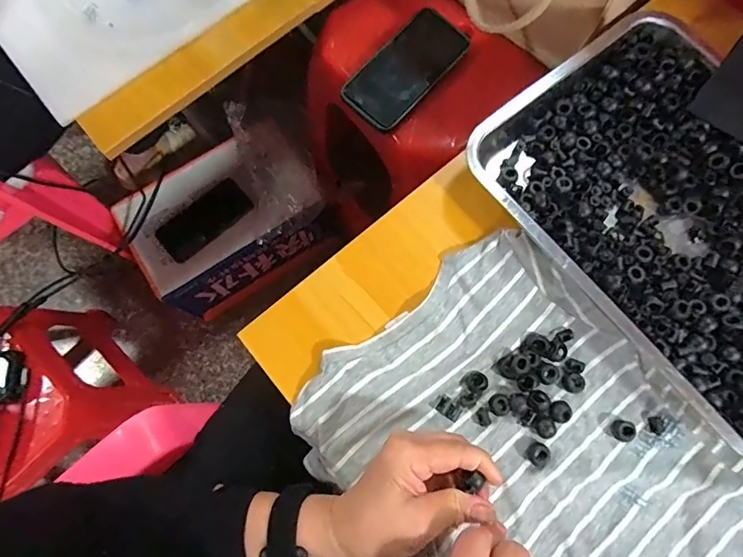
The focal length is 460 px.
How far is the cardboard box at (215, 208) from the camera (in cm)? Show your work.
Opposite edges: (144, 275), (313, 167)
True size across the view ≈ 36.4 cm
Apparent size = √((313 - 144)² + (275 - 167)²) = 201 px
Distance from the camera = focal length × true size / apparent size = 460 × 36.4 / 201 = 83.3 cm
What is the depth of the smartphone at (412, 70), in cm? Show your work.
Opposite edges: (449, 22), (360, 115)
True size across the view ≈ 15.0 cm
Apparent size = √((449 - 360)² + (115 - 22)²) = 129 px
Distance from the camera = focal length × true size / apparent size = 460 × 15.0 / 129 = 53.5 cm
